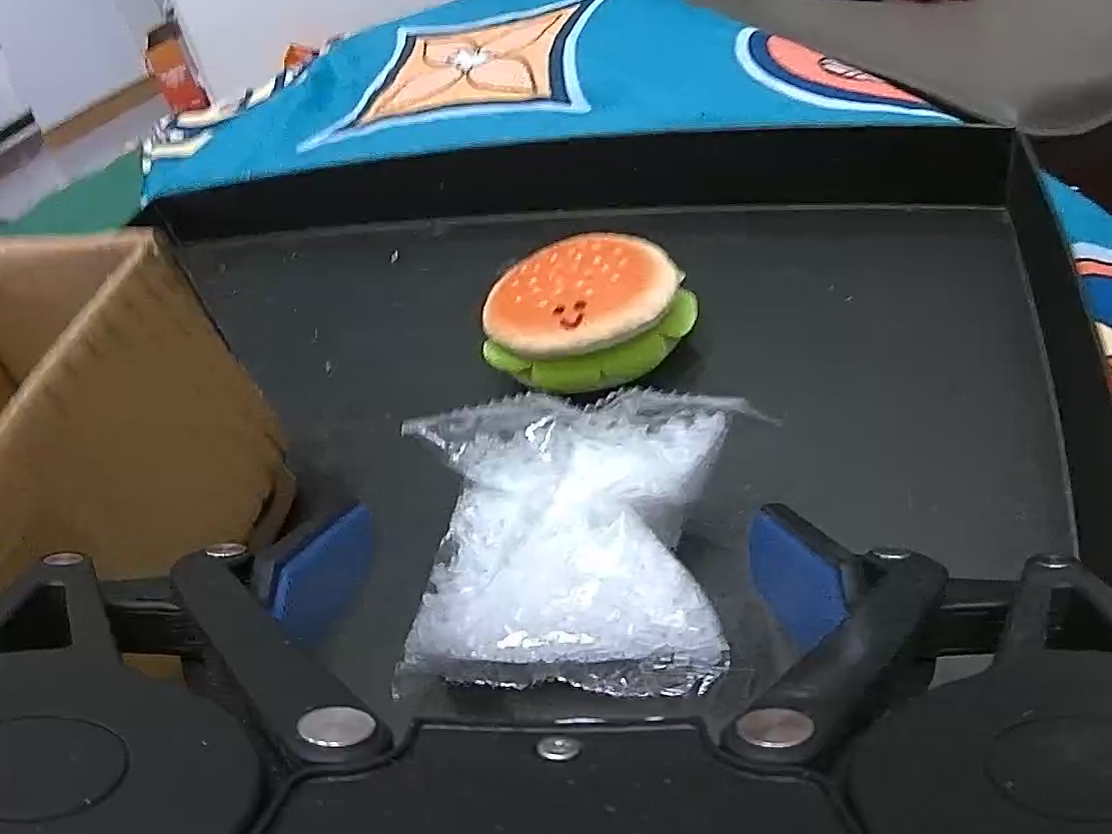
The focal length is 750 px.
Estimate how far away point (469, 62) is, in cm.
48.2
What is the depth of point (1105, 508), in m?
0.139
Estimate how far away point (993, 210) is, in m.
0.241
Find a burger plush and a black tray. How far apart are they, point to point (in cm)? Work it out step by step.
Burger plush: at (595, 310), depth ≈ 20.9 cm
Black tray: at (889, 292), depth ≈ 22.7 cm
Offset in the image plane ≈ 9.7 cm
Depth offset = 22.7 − 20.9 = 1.8 cm
Distance = √(offset in the image plane² + depth offset²) = √(9.7² + 1.8²) = 9.9 cm
